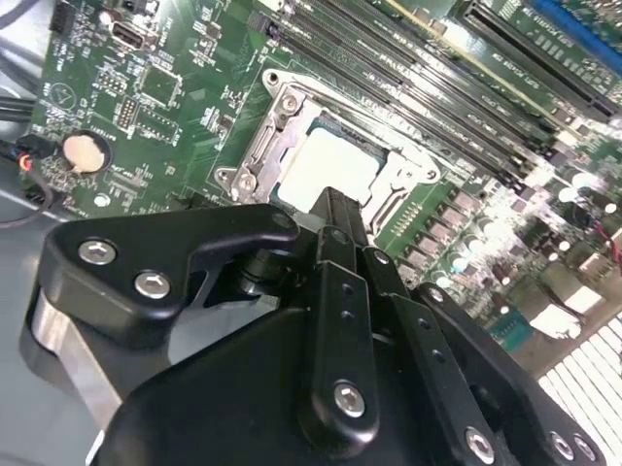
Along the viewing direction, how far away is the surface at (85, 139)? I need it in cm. Maybe 19.2 cm.
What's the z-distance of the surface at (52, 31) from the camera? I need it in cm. I'd estimate 17.5 cm.
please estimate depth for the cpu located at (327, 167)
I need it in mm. Around 196 mm.
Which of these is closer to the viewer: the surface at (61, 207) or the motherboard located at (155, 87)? That would be the motherboard located at (155, 87).
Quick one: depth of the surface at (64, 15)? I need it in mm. I'd say 170 mm.
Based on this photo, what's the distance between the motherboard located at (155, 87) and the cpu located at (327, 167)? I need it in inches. 3.6 in or so.
